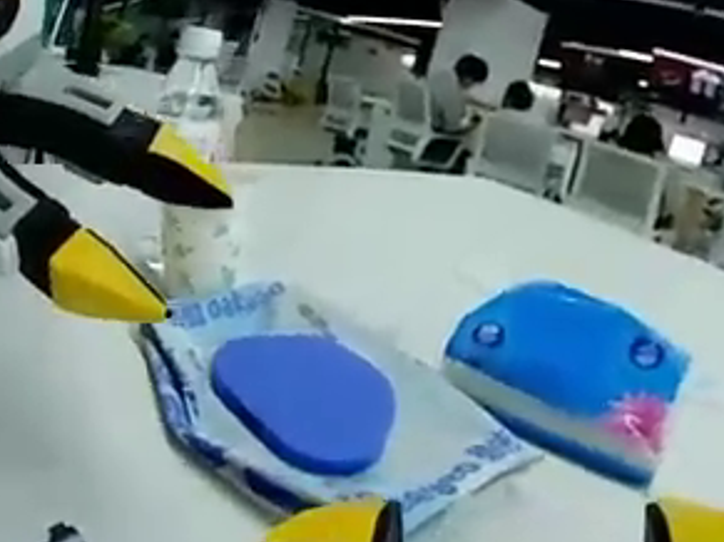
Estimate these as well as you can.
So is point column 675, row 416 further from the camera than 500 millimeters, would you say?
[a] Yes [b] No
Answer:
[b]
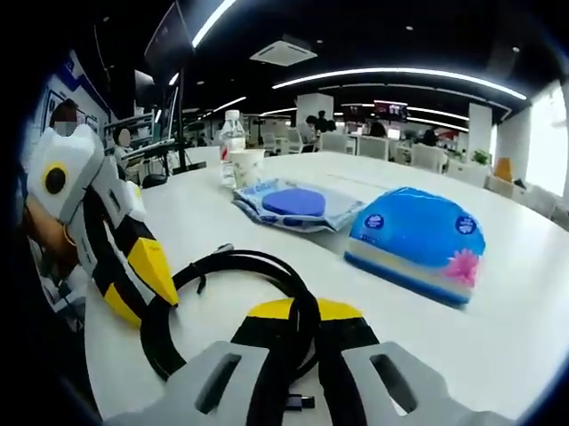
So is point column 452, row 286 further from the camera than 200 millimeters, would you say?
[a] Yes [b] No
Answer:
[b]
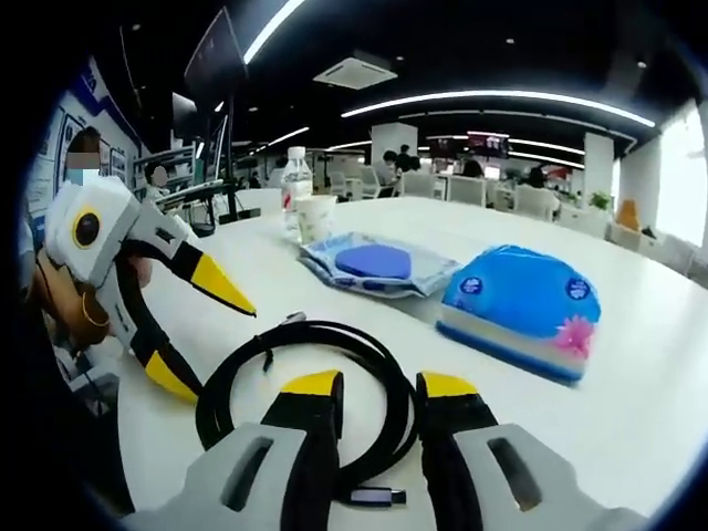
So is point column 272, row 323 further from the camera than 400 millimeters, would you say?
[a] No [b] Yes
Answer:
[a]
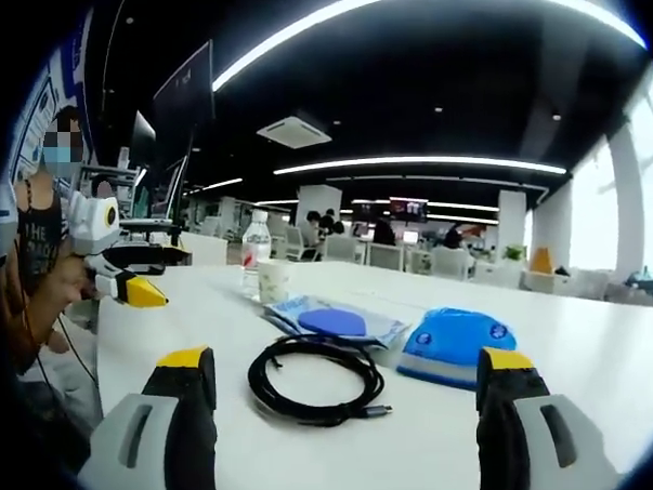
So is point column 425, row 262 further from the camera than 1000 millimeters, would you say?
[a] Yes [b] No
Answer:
[a]
